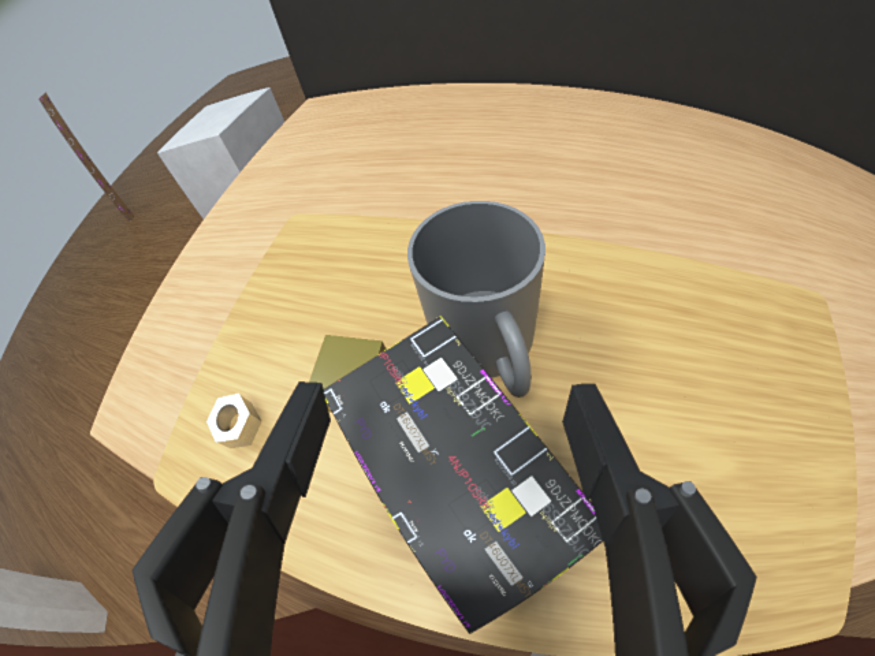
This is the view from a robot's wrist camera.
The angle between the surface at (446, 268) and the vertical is 0°.
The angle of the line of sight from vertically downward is 32°.
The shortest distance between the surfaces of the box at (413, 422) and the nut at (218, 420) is 4.0 in.
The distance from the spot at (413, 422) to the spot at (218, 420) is 7.9 in.
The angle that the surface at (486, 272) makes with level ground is 90°.
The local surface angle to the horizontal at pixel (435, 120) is 0°.
